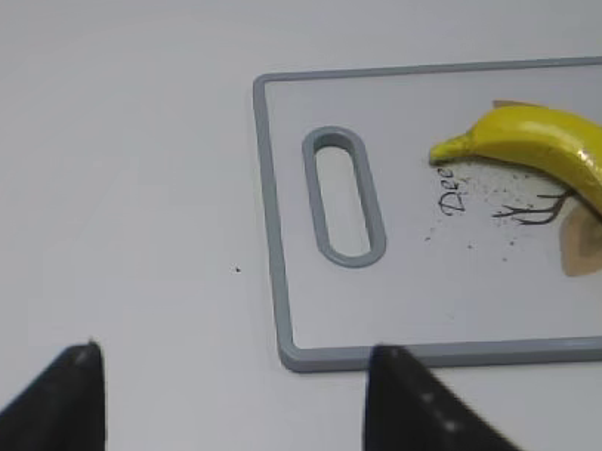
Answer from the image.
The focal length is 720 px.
Please report the distance between the fingertips and the cutting board at [475, 263]. Use cm. Just the number.
31.5

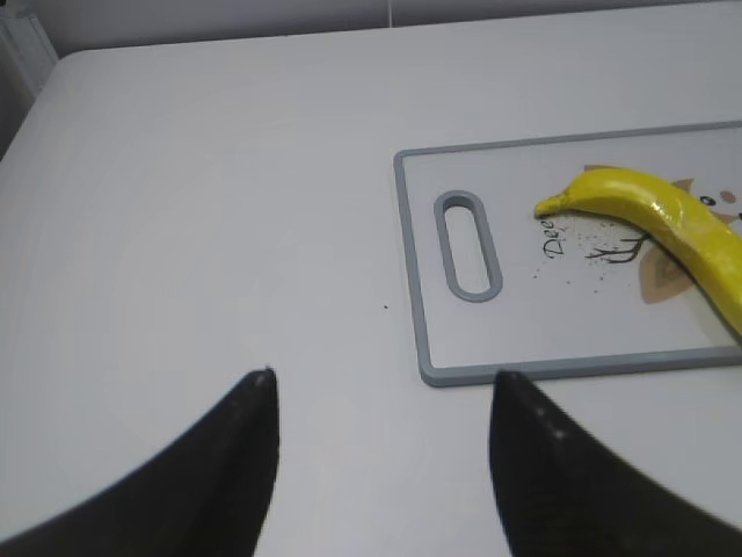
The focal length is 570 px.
Please report the distance between the fingertips and the cutting board at [581, 296]. Use cm. Just the number.
31.4

